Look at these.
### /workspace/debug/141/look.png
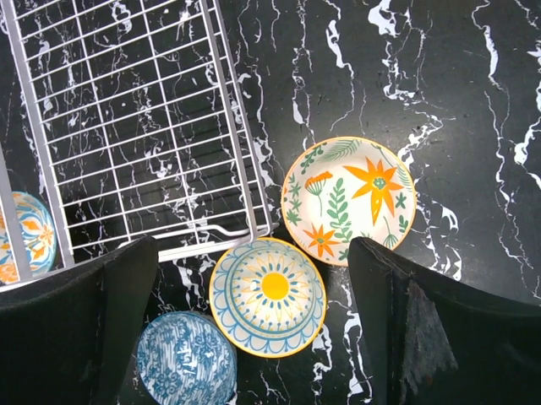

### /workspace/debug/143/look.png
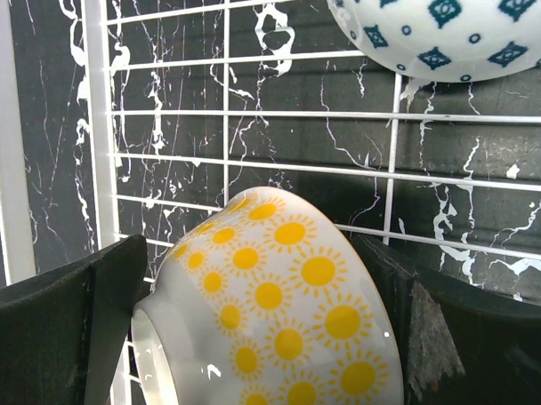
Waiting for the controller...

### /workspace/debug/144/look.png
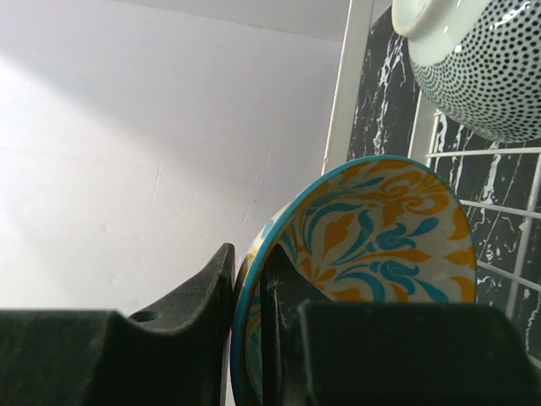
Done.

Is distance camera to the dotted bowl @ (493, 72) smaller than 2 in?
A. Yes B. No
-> B
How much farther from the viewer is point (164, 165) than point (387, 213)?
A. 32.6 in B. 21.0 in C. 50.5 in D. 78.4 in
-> B
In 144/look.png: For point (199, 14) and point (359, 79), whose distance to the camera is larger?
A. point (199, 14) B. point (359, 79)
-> A
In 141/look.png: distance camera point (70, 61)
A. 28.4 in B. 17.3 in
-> B
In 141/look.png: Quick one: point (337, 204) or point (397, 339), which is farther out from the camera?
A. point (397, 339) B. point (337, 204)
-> B
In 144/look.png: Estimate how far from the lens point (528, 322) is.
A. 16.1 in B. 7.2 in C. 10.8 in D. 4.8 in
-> B
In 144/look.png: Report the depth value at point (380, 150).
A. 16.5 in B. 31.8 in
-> A
